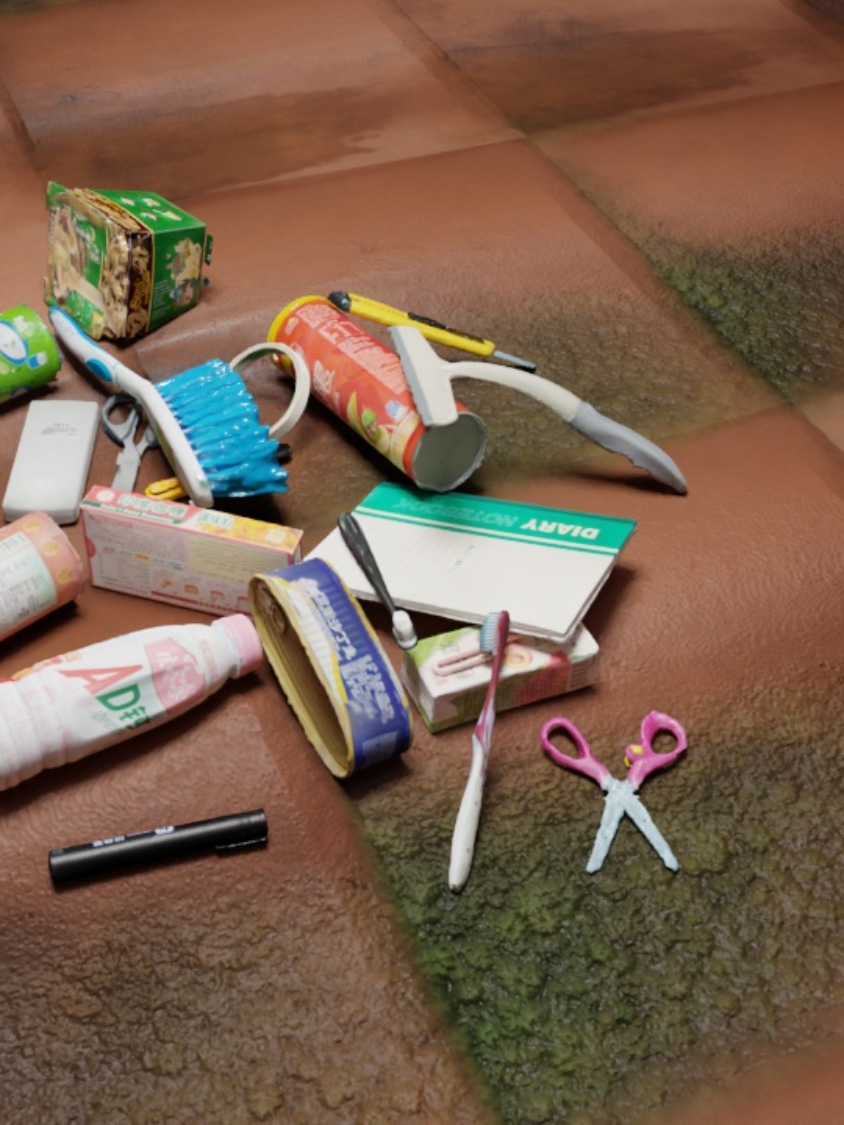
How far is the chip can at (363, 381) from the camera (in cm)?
113.7
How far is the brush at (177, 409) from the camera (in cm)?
114.2
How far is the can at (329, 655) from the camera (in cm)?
92.6
